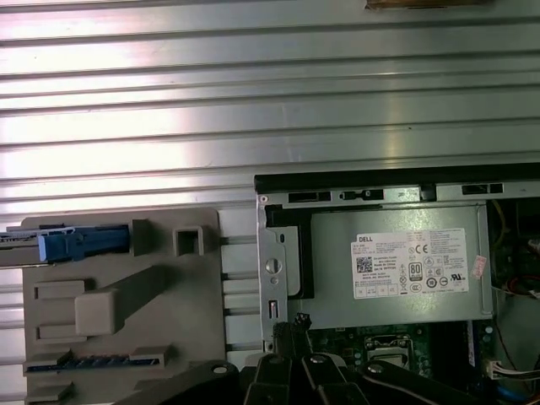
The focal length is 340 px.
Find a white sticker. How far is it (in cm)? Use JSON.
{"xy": [418, 261], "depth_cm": 21.9}
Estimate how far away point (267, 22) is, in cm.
38.1
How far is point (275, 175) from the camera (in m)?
0.207
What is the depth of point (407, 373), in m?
0.109
